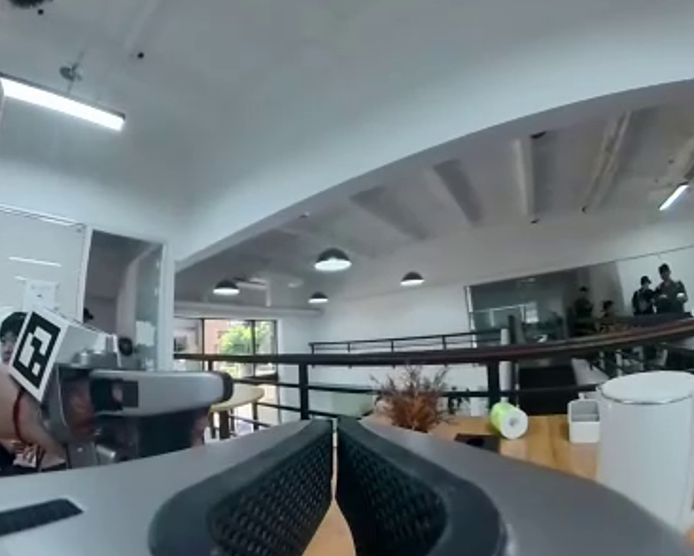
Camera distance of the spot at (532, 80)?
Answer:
It's roughly 1283 millimetres from the lens.
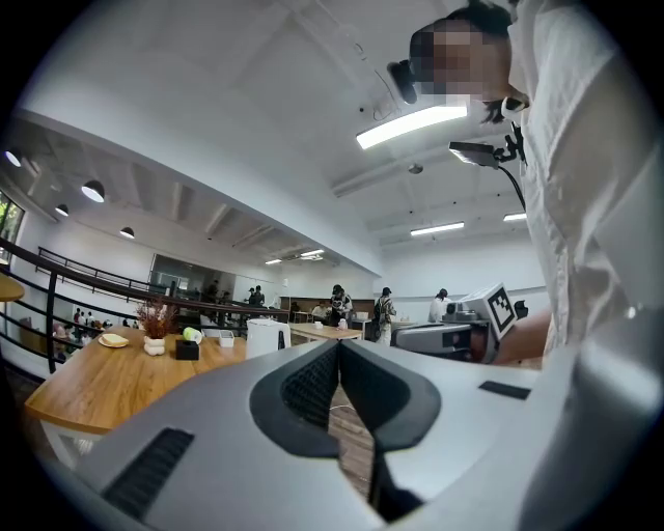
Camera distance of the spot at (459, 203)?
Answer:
It's roughly 2917 millimetres from the lens.
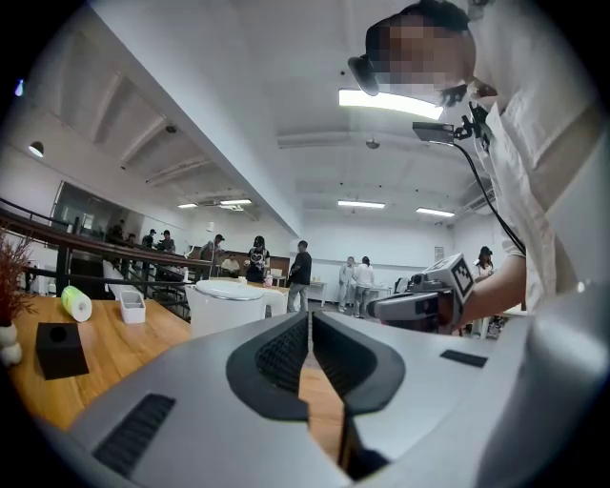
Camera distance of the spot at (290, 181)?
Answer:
It's roughly 3509 millimetres from the lens.
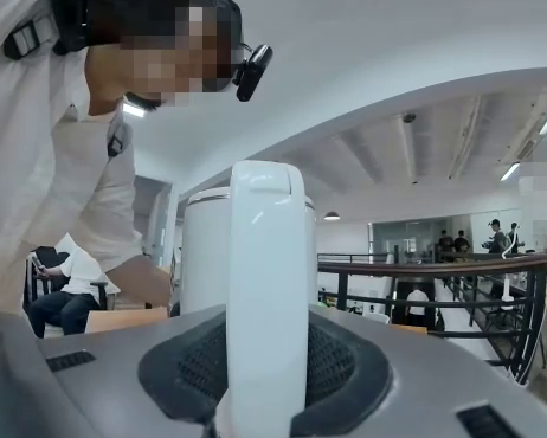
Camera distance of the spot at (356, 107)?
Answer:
It's roughly 1216 millimetres from the lens.
